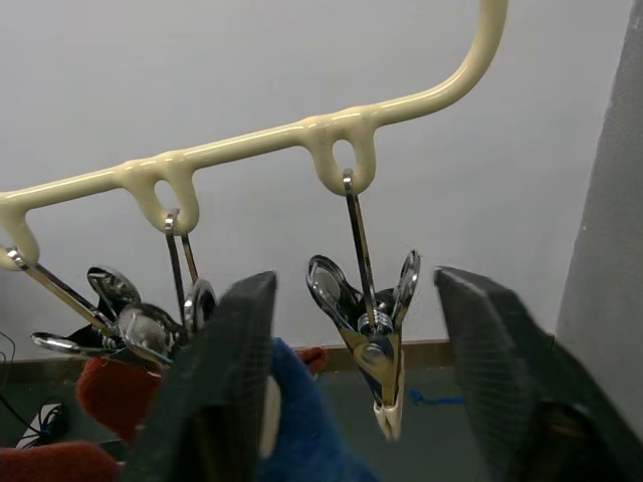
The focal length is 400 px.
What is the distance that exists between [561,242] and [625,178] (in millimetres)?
208

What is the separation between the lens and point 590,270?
29.48 inches

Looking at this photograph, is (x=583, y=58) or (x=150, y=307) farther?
(x=583, y=58)

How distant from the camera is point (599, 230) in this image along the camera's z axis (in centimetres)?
70.8

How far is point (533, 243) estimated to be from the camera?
2.682ft

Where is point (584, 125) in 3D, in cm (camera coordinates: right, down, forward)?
(46.8, -20.1, 68.9)

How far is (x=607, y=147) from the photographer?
2.164 feet

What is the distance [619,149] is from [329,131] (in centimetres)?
70.9

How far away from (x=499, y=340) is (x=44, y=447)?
11.5 cm

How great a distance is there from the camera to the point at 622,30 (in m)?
0.61

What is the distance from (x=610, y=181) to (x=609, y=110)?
117mm

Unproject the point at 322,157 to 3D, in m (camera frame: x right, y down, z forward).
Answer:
(0.000, -0.028, 0.135)

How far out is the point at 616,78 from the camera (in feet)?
2.04

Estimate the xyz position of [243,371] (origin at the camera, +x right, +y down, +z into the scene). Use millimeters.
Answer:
(-14, 23, 69)

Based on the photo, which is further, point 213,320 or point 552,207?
point 552,207

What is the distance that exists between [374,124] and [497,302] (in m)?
0.07

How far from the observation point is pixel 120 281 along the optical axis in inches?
4.89

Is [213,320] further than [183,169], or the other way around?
[183,169]

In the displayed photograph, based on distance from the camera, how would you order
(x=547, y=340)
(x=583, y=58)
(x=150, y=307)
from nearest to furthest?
(x=547, y=340) < (x=150, y=307) < (x=583, y=58)

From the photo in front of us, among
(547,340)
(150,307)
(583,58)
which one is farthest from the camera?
(583,58)

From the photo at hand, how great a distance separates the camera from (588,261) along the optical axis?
0.75 metres

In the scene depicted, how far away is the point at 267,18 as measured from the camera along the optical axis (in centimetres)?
64.4

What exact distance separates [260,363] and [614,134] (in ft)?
2.54
